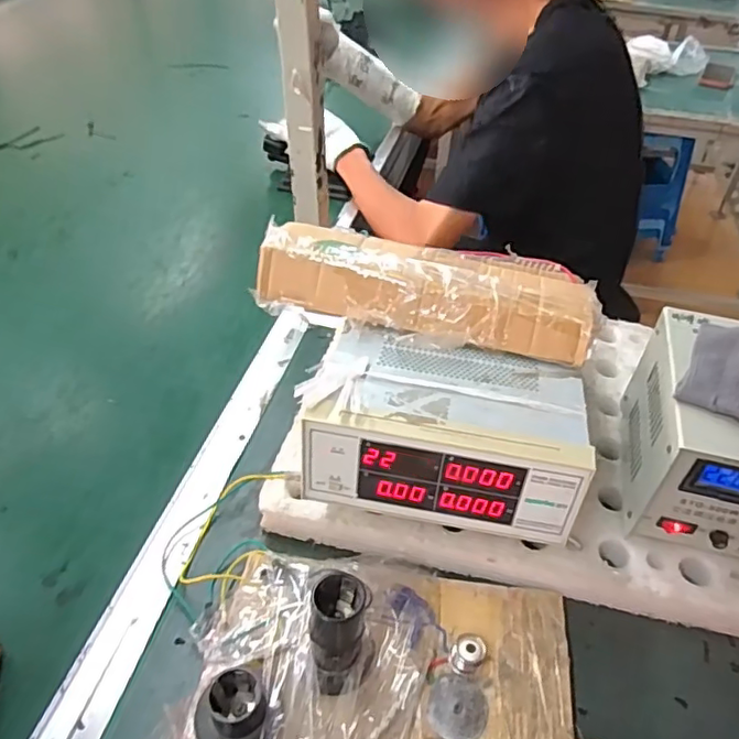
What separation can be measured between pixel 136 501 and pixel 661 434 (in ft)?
1.59

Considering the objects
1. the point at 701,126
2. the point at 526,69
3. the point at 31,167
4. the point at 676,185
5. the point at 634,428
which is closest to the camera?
the point at 634,428

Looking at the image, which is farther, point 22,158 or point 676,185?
point 676,185

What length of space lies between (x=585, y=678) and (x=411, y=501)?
20.1 centimetres

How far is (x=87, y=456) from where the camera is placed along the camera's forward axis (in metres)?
0.65

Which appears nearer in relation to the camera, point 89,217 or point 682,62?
point 89,217

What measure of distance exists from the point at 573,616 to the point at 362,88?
99.6 centimetres

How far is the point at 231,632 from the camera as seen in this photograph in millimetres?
467

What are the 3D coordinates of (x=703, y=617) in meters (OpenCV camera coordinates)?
(0.274, 0.203, 0.475)

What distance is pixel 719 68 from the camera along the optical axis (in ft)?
5.02

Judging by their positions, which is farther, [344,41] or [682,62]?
[682,62]

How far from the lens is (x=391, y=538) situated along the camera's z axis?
1.698ft

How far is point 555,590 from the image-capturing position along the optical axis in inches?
19.66

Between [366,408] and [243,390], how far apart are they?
300 millimetres

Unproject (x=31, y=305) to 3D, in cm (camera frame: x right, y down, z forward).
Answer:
(-42.8, -7.8, 83.2)

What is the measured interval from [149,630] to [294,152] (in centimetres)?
48.4

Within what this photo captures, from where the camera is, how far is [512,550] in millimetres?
509

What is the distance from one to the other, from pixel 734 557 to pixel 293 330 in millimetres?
526

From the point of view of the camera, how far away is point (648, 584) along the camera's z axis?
19.11 inches

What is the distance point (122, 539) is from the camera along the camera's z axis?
57.7 cm

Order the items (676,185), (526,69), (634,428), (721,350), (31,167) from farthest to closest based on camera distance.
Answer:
(676,185), (31,167), (526,69), (634,428), (721,350)

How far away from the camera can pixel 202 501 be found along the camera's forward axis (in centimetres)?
58.1

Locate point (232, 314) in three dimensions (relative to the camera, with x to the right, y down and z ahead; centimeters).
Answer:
(-17.2, -6.8, 81.8)
